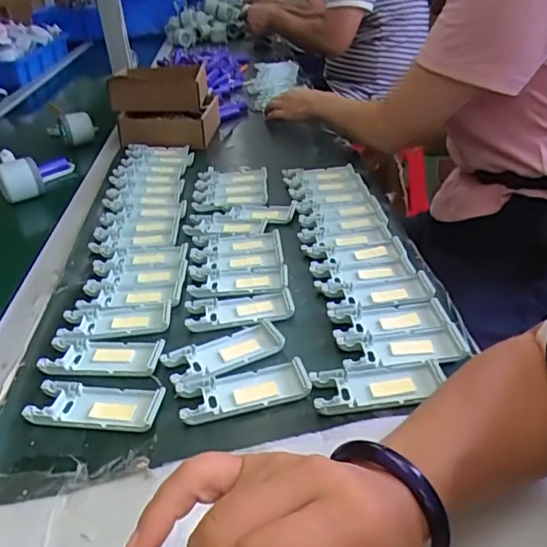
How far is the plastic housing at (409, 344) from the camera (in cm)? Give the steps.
Endpoints: (363, 359), (465, 341)
Actual size ≈ 9.0 cm
Apparent size = √((465 − 363)² + (359 − 341)²) = 104 px
Focal length ≈ 530 px
Depth = focal length × actual size ÷ apparent size = 530 × 9.0 ÷ 104 = 45.9 cm
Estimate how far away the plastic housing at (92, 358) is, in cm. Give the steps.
Endpoints: (39, 358), (159, 358)
Actual size ≈ 10.8 cm
Apparent size = 159 − 39 = 120 px
Depth = focal length × actual size ÷ apparent size = 530 × 10.8 ÷ 120 = 47.7 cm
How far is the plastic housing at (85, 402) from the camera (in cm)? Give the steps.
Endpoints: (25, 405), (156, 415)
Actual size ≈ 10.5 cm
Apparent size = √((156 − 25)² + (415 − 405)²) = 131 px
Depth = focal length × actual size ÷ apparent size = 530 × 10.5 ÷ 131 = 42.5 cm
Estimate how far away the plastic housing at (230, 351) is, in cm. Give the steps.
Endpoints: (168, 367), (278, 330)
Actual size ≈ 10.2 cm
Apparent size = √((278 − 168)² + (367 − 330)²) = 116 px
Depth = focal length × actual size ÷ apparent size = 530 × 10.2 ÷ 116 = 46.6 cm
